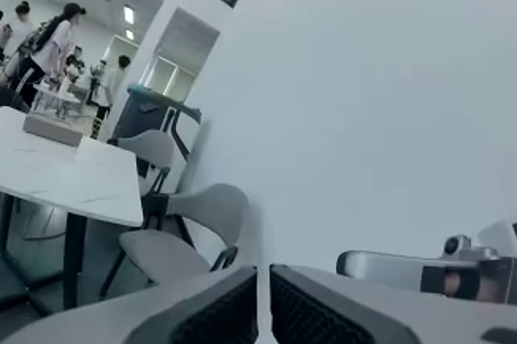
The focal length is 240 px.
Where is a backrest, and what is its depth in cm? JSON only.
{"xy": [218, 206], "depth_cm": 123.4}
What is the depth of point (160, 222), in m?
1.190
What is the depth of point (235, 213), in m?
1.182
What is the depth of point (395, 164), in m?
0.836
